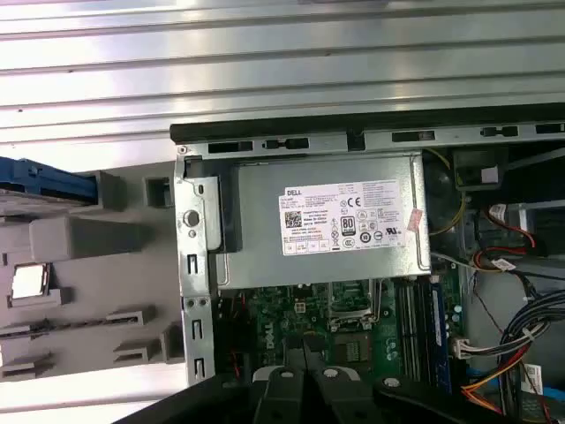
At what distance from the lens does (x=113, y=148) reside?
1.244 ft

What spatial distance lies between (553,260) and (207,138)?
0.923 ft

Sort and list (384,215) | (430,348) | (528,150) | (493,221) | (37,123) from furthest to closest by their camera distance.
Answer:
(37,123)
(430,348)
(493,221)
(528,150)
(384,215)

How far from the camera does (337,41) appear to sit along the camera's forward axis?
39.0cm

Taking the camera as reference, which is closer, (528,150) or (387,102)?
(528,150)

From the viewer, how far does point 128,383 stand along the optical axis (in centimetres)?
36.9

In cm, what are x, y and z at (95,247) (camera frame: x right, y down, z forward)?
(-14.3, 2.5, 27.0)

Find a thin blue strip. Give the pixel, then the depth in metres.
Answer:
(45, 180), 0.259 metres

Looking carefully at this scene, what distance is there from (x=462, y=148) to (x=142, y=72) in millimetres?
333

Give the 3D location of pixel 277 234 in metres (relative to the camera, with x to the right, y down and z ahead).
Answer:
(-0.002, 0.011, 0.219)

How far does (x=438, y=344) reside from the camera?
13.42 inches

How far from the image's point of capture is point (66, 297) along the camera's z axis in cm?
36.0

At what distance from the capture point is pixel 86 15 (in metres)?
0.385

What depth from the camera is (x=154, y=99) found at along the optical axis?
383 mm

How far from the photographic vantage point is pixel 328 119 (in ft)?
0.692

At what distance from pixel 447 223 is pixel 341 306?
5.63 inches

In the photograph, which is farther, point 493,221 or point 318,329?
point 318,329

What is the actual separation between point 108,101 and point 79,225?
0.651 feet
